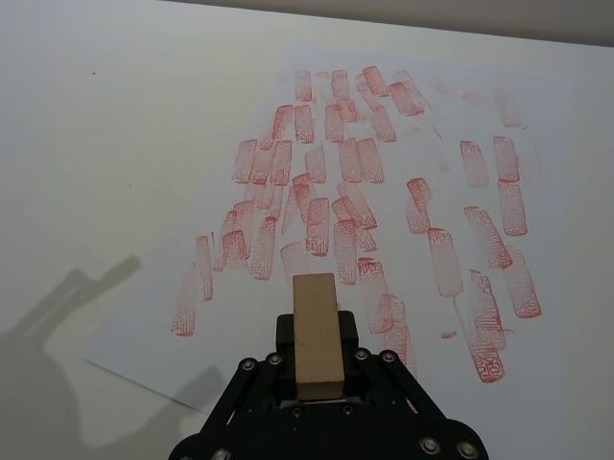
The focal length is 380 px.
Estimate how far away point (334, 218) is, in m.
0.214
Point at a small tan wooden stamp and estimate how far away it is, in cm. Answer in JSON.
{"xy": [316, 317], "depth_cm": 15.7}
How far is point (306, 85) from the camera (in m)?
0.265
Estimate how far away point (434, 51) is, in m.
0.269
